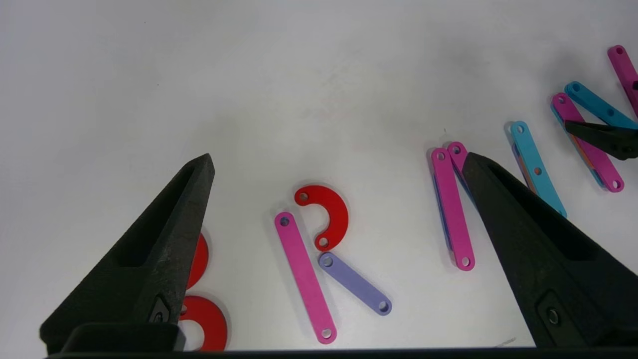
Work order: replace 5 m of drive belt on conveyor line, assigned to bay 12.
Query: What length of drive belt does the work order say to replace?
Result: The work order says to replace 5 m of drive belt.
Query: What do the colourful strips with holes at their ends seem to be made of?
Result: They seem to be made of plastic.
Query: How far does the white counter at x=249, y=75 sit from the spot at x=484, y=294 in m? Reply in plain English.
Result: Best guess: 0.34 m.
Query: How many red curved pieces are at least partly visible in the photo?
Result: Three red pieces
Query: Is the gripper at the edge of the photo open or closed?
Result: The gripper is open.
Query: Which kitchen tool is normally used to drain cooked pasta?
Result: A colander is normally used to drain cooked pasta.
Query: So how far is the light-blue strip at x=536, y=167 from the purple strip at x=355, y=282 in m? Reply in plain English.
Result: Straight line: 0.24 m.
